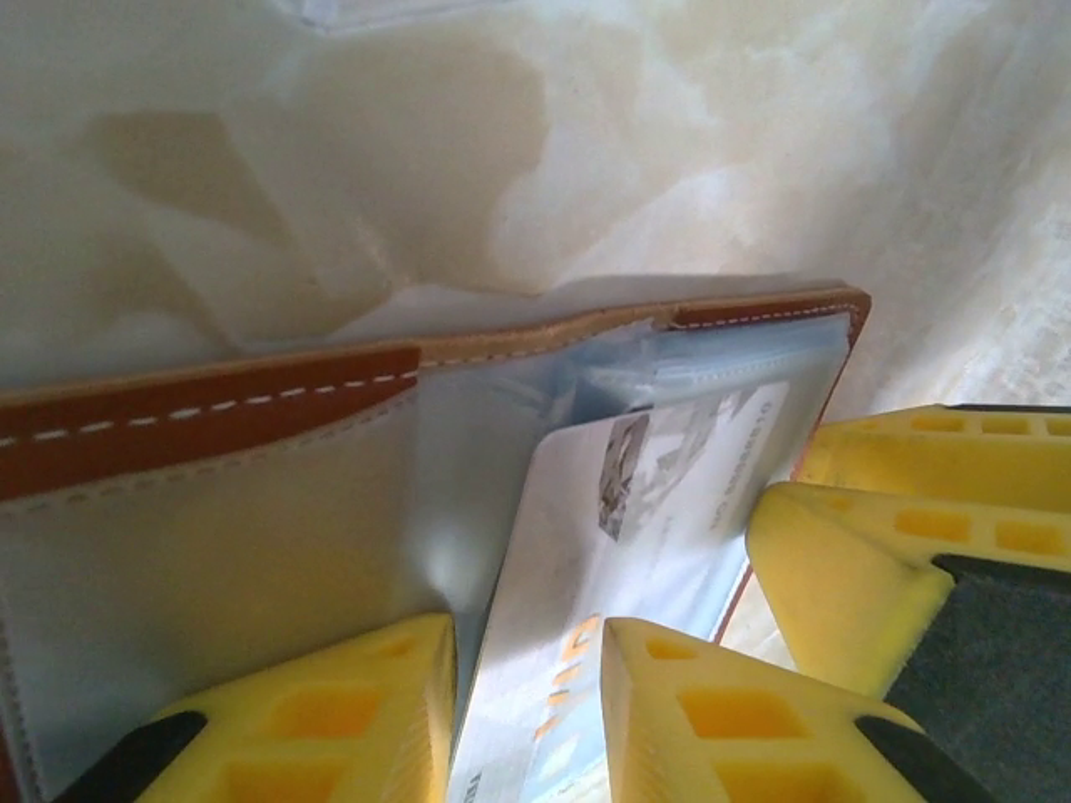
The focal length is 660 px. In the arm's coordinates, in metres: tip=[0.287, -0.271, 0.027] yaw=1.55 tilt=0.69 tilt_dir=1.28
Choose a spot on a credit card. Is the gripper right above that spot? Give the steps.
Credit card: at (643, 485)
Going straight down, the gripper lands at: (518, 634)
Gap right in the picture ≈ 0.022 m
Gap up in the picture ≈ 0.018 m
Picture right, in the arm's axes = (cos(yaw), sin(yaw)) = (cos(1.55), sin(1.55)) = (0.021, 1.000)
Picture up, in the arm's axes = (-sin(yaw), cos(yaw)) = (-1.000, 0.021)
Move = gap right × picture right + gap up × picture up = 0.022 × (0.021, 1.000) + 0.018 × (-1.000, 0.021) = (-0.018, 0.022) m
Target = tip + move = (0.287, -0.271) + (-0.018, 0.022) = (0.269, -0.249) m
Length of the move = √((-0.018)² + 0.022²) = 0.028 m
Lined up (within 0.02 m)? 0.028 ≥ 0.02, so no
